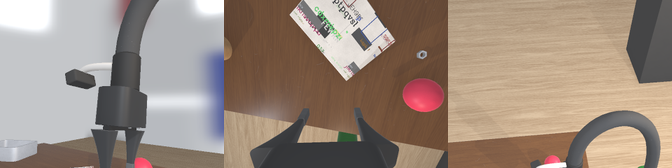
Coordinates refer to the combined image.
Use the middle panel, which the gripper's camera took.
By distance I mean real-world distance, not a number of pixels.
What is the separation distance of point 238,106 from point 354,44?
0.298 m

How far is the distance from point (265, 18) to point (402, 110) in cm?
31.9

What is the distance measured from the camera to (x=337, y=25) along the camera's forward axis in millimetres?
152

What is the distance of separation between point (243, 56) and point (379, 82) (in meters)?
0.279

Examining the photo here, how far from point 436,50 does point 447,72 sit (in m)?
0.049

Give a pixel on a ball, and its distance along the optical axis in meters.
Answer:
(423, 95), 0.152 meters

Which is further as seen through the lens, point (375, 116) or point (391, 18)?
point (375, 116)

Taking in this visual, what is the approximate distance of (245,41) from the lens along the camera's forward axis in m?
0.222

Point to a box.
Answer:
[344, 31]

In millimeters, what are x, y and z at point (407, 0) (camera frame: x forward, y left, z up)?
(166, -116, 135)

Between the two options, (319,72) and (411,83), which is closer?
(411,83)

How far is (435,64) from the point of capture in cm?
18.5

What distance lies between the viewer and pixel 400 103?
0.698 feet

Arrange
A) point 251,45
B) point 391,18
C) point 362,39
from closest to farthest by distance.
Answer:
point 362,39 → point 391,18 → point 251,45

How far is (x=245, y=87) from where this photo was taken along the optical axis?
251 mm

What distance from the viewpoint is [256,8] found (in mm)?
203

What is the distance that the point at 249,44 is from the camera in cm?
22.3

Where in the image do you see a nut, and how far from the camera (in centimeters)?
(424, 54), 18.0 centimeters

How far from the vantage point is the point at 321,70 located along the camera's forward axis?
21.7 cm

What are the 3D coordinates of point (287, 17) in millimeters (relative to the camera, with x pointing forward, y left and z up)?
(199, 85, 119)
